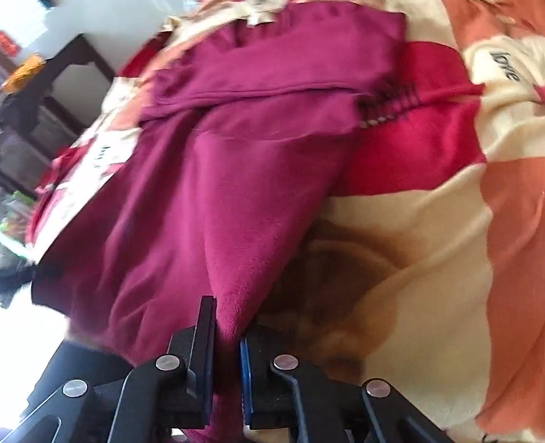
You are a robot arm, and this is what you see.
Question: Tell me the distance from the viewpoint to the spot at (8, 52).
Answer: Roughly 1.396 meters from the viewpoint.

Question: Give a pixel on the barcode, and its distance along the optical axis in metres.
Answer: I can't tell, because I don't see any barcode.

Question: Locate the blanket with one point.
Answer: (469, 242)

